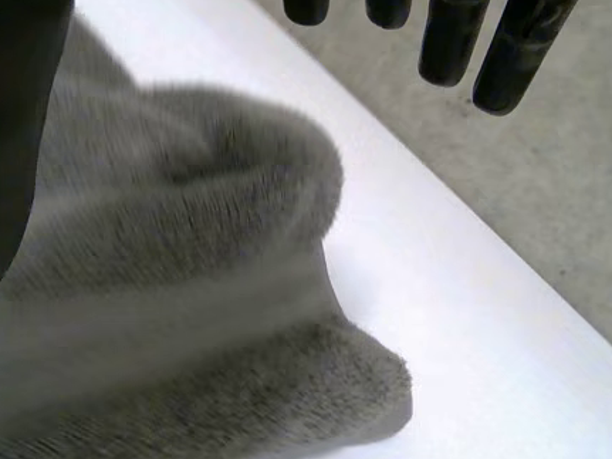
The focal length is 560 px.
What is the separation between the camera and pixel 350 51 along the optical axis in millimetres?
616

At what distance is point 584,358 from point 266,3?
19.46 inches

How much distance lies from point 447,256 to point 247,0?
1.239ft

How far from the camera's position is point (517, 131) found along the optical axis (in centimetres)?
55.9

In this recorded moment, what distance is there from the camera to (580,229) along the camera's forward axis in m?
0.555

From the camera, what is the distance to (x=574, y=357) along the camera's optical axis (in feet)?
1.575

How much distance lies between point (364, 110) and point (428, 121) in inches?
2.71

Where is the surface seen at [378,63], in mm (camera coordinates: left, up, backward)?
(-77, 178, -604)

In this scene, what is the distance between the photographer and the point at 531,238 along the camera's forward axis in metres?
0.576

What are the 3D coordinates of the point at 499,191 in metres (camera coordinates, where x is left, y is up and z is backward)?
(-0.197, 0.039, -0.580)

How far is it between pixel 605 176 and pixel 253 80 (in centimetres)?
34.0

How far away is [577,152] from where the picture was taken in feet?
1.770

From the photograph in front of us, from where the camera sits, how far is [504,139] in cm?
56.6

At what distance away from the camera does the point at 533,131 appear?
1.812ft

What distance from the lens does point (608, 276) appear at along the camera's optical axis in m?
0.554

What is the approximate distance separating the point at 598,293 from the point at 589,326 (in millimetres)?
33

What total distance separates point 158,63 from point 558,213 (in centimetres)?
40.5

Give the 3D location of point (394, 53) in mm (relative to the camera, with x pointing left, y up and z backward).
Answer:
(-92, 186, -595)
